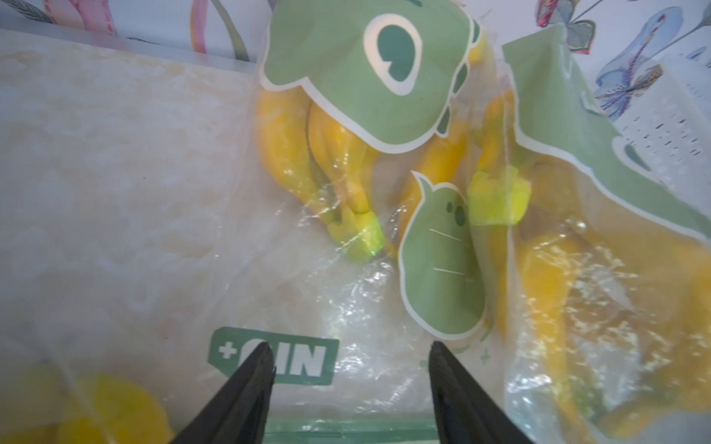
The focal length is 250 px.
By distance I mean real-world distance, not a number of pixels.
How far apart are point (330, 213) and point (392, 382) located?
0.12m

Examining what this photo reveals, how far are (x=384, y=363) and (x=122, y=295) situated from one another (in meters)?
0.17

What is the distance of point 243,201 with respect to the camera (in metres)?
0.19

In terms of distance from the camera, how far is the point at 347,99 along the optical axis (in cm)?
13.4

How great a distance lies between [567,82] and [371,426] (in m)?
0.23

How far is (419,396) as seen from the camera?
0.566 feet

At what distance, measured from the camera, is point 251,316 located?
161 mm

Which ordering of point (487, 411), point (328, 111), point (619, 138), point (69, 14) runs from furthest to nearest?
point (69, 14), point (619, 138), point (328, 111), point (487, 411)

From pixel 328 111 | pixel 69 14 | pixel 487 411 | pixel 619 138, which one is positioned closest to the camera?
pixel 487 411

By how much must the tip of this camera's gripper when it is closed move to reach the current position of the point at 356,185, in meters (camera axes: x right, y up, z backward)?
(0.003, 0.068, -0.061)

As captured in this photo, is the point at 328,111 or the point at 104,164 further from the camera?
the point at 104,164

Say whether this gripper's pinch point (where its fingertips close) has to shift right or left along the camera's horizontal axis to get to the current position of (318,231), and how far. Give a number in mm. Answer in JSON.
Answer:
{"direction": "left", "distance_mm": 26}

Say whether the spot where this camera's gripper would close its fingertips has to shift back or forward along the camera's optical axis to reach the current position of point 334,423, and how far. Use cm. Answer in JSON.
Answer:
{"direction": "forward", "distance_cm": 5.7}

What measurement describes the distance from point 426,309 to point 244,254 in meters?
0.13

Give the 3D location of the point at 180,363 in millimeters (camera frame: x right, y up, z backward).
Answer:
(-99, -80, -143)

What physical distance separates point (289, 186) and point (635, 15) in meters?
0.38

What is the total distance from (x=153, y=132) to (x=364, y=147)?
0.16m

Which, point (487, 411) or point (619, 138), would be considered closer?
point (487, 411)

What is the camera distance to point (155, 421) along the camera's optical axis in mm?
123

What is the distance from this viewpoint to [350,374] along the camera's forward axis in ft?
0.54

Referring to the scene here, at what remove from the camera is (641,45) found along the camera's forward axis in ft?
0.92

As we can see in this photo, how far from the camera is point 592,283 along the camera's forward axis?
0.14m

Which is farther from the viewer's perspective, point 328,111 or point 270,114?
point 270,114

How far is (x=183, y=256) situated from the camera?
16.4 cm

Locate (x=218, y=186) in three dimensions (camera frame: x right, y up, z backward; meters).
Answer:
(-0.100, 0.021, -0.187)

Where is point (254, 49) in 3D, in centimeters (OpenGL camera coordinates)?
(-9.8, 15.7, -25.0)

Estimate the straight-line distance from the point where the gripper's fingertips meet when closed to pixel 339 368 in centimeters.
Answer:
8.2
